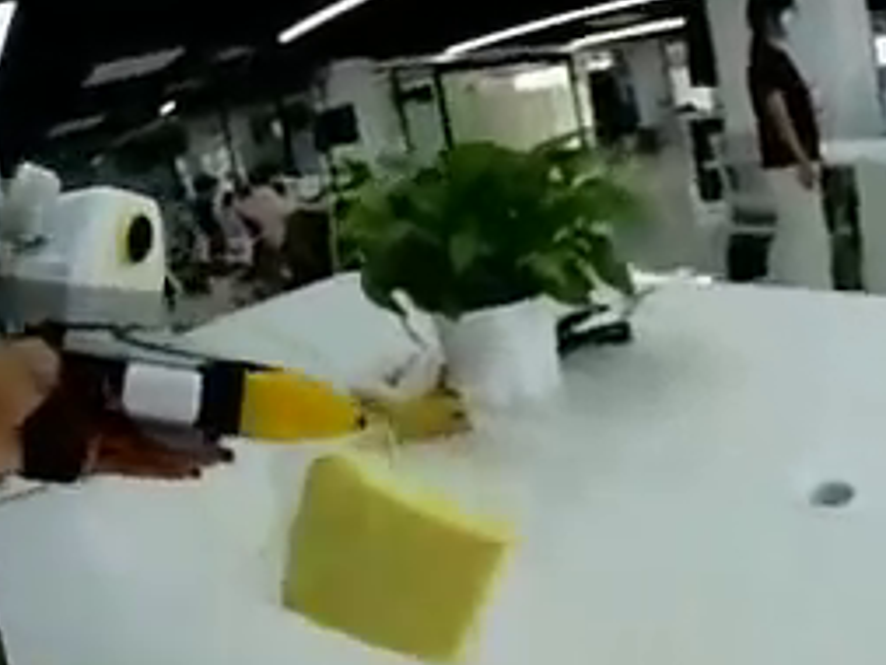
Were both items moved onto the same ray from the camera without changing their distances, which would be the occluded one, the paler rectangular yellow block at (393, 568) or the green plant?
(A) the green plant
(B) the paler rectangular yellow block
Answer:
A
Pulled directly away from the camera, would the paler rectangular yellow block at (393, 568) lead the way ahead of the green plant?
(A) yes
(B) no
Answer:
B
If the robot must push one through a tight opening, which is the riskier choice, the green plant or the paler rectangular yellow block at (393, 568)?
(A) the green plant
(B) the paler rectangular yellow block
Answer:
A
If each object's y is its pixel distance from the top edge of the image, which is farther from zero, the paler rectangular yellow block at (393, 568) or the green plant?
(A) the green plant
(B) the paler rectangular yellow block
Answer:
B
